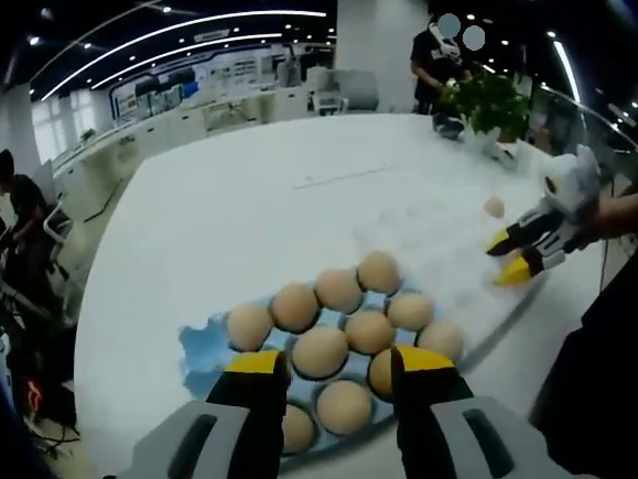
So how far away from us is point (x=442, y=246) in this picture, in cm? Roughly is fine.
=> Roughly 27 cm.
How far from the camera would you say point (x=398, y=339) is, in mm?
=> Its depth is about 177 mm.
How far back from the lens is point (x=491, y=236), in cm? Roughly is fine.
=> Point (x=491, y=236) sits about 29 cm away.
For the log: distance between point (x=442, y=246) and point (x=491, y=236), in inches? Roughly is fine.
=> About 4 in apart.
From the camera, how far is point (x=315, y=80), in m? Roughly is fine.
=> Around 2.52 m.
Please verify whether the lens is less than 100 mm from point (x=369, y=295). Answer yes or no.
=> no
